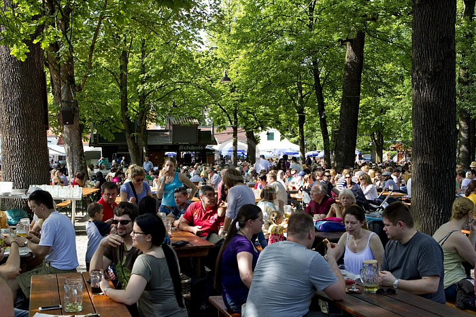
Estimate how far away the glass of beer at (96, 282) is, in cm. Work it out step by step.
Opposite edges: (96, 269), (96, 294)
Real size ≈ 20.8 cm
Apparent size = 294 - 269 = 25 px
Focal length ≈ 490 px
Distance from the camera = focal length × real size / apparent size = 490 × 20.8 / 25 = 407.7 cm
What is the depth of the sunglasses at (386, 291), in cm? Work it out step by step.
Opposite edges: (375, 292), (396, 291)
Real size ≈ 16.5 cm
Apparent size = √((396 - 375)² + (292 - 291)²) = 21 px
Distance from the camera = focal length × real size / apparent size = 490 × 16.5 / 21 = 385.0 cm
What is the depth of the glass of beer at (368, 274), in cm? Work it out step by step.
Opposite edges: (370, 259), (370, 292)
Real size ≈ 27.2 cm
Apparent size = 292 - 259 = 33 px
Distance from the camera = focal length × real size / apparent size = 490 × 27.2 / 33 = 403.9 cm
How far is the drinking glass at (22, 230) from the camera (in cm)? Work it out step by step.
Opposite edges: (19, 221), (19, 237)
Real size ≈ 20.0 cm
Apparent size = 237 - 221 = 16 px
Distance from the camera = focal length × real size / apparent size = 490 × 20.0 / 16 = 612.5 cm
